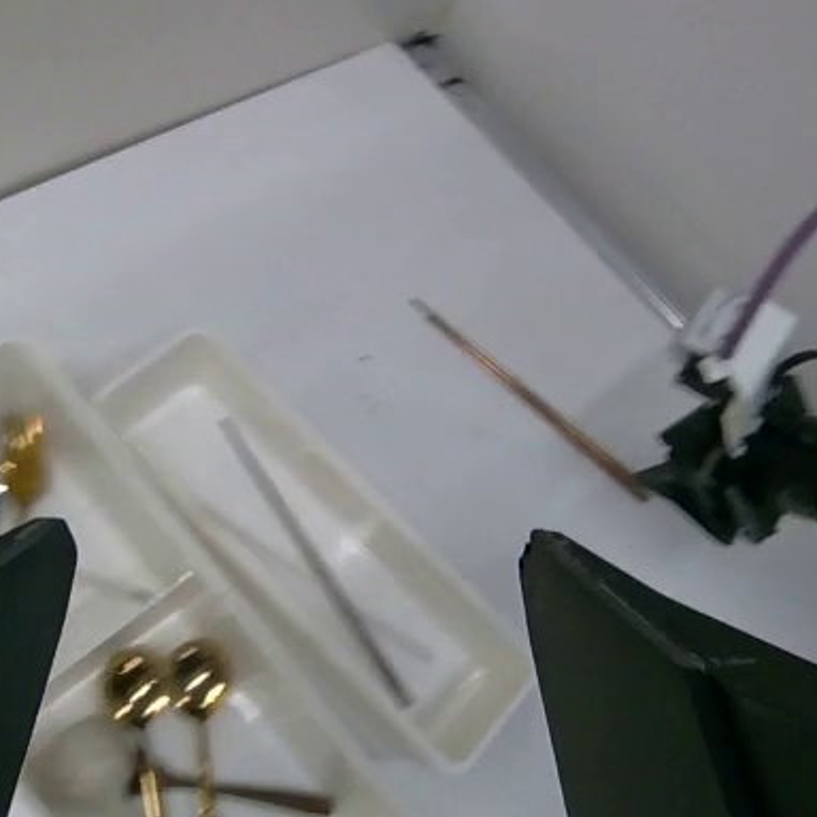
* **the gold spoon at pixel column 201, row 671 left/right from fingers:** left 2.7 inches
